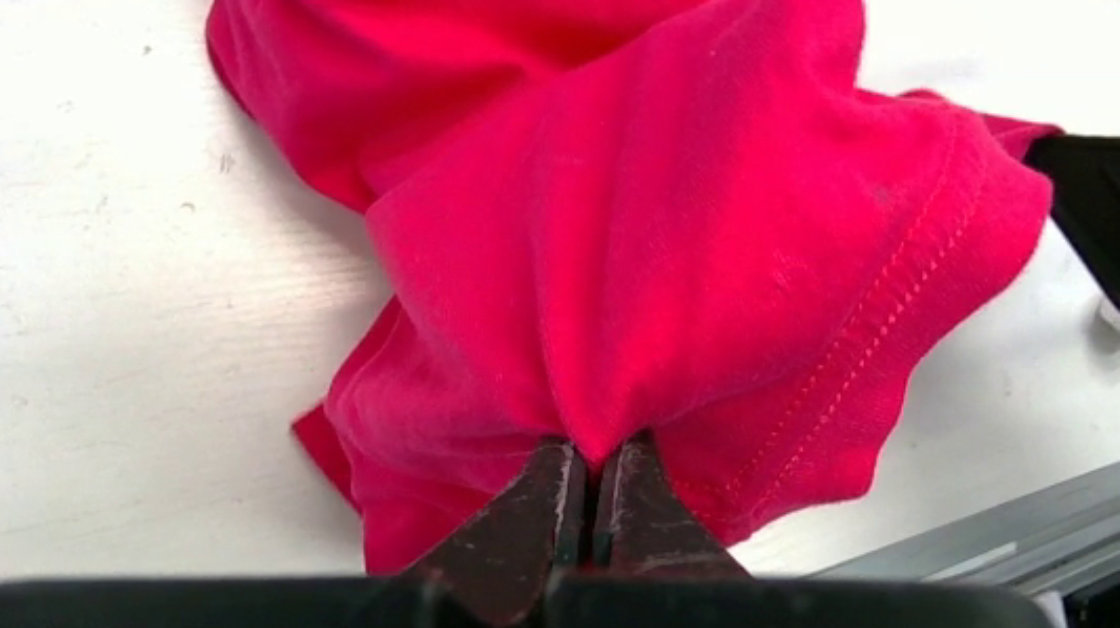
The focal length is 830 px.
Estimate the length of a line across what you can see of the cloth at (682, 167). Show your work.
True size ≈ 25.7 cm
Edges: (333, 197), (1034, 137)
Apparent size = √((1034 − 333)² + (197 − 137)²) = 704 px
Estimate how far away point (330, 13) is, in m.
0.236
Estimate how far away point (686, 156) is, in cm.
14.0
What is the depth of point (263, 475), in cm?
28.0
